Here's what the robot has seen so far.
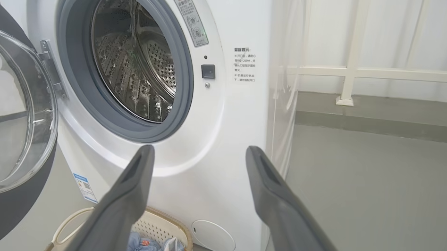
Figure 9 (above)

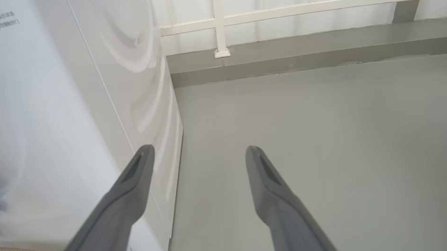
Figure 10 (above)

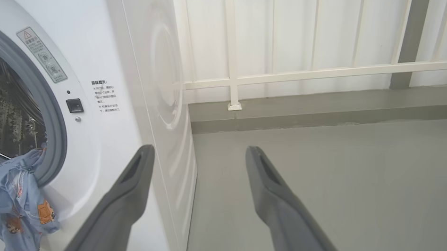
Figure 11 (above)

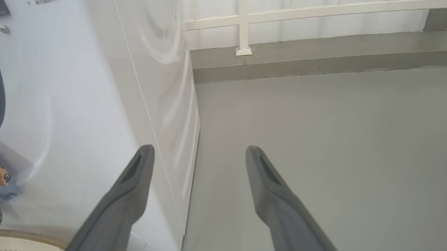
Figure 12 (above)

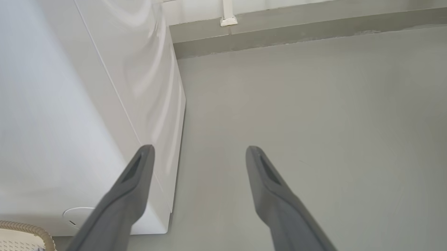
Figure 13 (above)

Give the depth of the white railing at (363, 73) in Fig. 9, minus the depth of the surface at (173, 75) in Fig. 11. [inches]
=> 20.6
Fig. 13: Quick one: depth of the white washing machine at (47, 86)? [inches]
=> 7.6
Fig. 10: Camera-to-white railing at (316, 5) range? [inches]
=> 41.1
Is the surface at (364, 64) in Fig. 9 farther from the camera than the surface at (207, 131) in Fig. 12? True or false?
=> True
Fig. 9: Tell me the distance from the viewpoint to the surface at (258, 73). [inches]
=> 12.7
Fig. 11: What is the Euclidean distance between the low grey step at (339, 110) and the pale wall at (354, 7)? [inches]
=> 18.8
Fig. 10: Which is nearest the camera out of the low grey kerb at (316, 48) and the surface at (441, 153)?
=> surface at (441, 153)
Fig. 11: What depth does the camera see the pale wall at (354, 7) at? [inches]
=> 45.0
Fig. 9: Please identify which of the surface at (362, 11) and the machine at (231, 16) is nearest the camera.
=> machine at (231, 16)
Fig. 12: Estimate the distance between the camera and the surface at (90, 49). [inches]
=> 7.5
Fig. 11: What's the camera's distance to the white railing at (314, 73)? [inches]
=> 48.1
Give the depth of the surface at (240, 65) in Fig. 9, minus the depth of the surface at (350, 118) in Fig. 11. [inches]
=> -33.6
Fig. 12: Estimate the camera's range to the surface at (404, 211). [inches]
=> 20.2
